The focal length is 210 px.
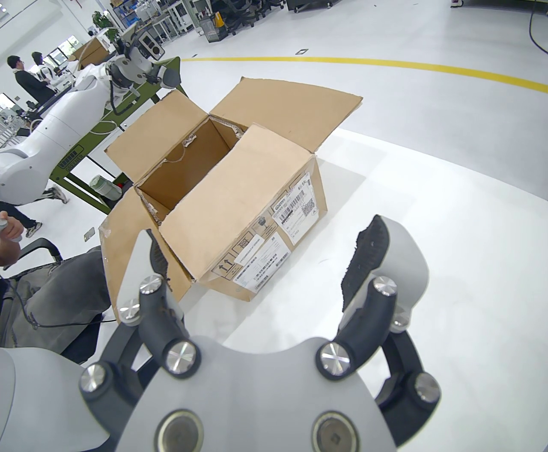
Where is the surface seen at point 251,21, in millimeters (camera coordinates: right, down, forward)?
(-238, -3601, 3533)

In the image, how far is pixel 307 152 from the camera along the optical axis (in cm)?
28.0

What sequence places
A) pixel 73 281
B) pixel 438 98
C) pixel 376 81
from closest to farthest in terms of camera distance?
pixel 73 281 → pixel 438 98 → pixel 376 81

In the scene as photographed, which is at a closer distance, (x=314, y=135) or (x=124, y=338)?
(x=124, y=338)

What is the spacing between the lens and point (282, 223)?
0.313 m

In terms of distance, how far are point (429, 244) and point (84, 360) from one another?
1006 mm

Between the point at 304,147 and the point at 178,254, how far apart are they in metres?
0.232

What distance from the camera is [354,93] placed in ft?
4.965

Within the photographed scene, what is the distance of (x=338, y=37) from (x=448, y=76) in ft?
4.685

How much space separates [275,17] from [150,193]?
4.561m

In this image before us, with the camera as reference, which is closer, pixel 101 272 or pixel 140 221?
pixel 140 221

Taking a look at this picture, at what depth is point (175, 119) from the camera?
1.480 feet

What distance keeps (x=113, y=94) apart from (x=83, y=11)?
275.26 inches

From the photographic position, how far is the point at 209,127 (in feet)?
1.487

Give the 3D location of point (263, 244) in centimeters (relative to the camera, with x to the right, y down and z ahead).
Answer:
(-0.3, 4.1, 30.7)

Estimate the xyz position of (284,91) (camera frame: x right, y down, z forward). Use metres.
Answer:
(0.036, -0.230, 0.367)

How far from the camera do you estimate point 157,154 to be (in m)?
0.432

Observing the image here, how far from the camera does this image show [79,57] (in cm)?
124.7

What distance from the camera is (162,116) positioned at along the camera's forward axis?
456 mm

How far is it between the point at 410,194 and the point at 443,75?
165.0 cm

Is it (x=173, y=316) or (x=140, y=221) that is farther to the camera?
(x=140, y=221)

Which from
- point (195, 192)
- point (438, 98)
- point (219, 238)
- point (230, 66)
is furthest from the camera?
point (230, 66)

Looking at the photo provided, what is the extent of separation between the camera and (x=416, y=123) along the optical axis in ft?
3.817
